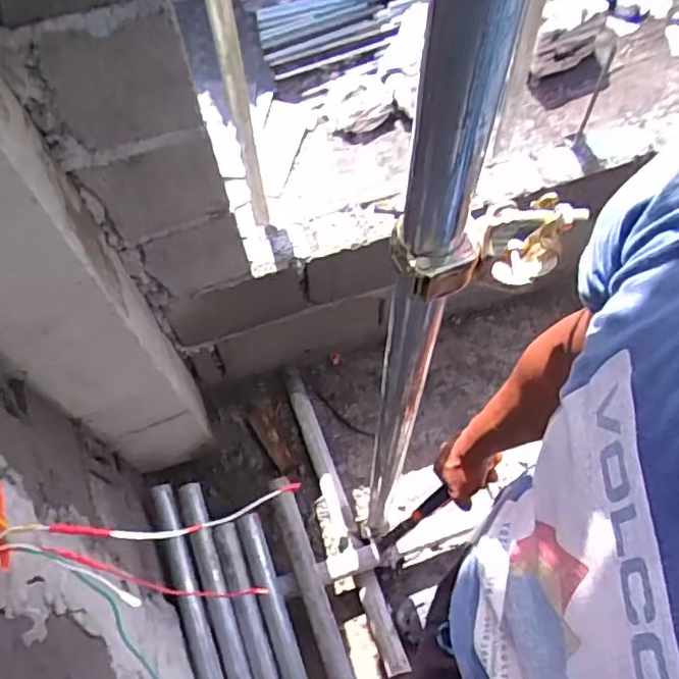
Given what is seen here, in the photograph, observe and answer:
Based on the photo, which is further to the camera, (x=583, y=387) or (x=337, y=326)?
(x=337, y=326)

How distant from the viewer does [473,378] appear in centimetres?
168.0

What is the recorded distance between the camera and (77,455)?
3.653 ft

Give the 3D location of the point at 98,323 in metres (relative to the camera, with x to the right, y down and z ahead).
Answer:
(-0.366, -0.024, 0.957)

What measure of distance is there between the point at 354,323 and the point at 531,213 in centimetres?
115.4

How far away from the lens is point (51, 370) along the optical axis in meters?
1.00

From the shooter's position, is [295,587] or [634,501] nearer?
[634,501]

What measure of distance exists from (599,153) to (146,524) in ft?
4.22

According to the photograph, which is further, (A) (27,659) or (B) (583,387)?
(A) (27,659)

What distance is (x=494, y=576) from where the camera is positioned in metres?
0.43

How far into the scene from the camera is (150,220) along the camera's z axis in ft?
3.45

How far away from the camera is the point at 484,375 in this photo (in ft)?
5.54

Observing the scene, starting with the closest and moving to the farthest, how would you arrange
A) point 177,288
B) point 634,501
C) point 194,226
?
point 634,501
point 194,226
point 177,288

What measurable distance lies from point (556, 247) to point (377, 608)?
1122 mm

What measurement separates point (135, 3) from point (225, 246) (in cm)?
50.2

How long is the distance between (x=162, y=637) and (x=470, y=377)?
3.148 ft

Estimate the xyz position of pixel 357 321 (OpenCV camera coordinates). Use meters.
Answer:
(0.046, -0.046, 1.613)

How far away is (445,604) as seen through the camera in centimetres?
66.2

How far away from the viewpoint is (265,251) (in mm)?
1326

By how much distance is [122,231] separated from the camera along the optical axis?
3.460 ft

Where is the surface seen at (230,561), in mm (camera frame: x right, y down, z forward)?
(-229, 468, 1334)

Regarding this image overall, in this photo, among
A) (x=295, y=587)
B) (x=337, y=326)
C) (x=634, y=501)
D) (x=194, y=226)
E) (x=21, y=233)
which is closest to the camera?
(x=634, y=501)

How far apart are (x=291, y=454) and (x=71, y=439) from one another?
581mm
